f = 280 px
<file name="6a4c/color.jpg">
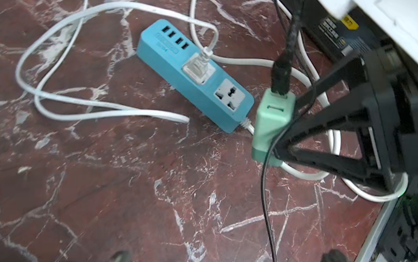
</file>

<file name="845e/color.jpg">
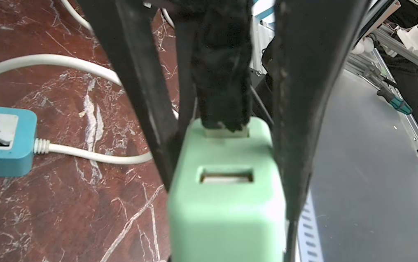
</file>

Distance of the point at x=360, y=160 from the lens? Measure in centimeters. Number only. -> 52.5
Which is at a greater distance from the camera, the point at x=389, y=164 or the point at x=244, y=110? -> point at x=389, y=164
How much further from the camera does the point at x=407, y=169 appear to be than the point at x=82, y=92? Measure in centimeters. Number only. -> 24.3
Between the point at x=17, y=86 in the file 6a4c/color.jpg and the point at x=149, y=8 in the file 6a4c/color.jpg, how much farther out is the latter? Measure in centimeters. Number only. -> 9.5
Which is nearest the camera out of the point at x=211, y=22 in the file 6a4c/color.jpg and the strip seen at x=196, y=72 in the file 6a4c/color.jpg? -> strip seen at x=196, y=72 in the file 6a4c/color.jpg
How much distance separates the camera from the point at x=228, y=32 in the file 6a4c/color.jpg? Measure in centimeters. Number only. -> 43.5
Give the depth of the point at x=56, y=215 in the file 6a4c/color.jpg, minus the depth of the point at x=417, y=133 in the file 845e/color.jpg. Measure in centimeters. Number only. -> -45.7
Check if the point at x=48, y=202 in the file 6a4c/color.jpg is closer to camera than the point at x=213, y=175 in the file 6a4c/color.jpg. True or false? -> true
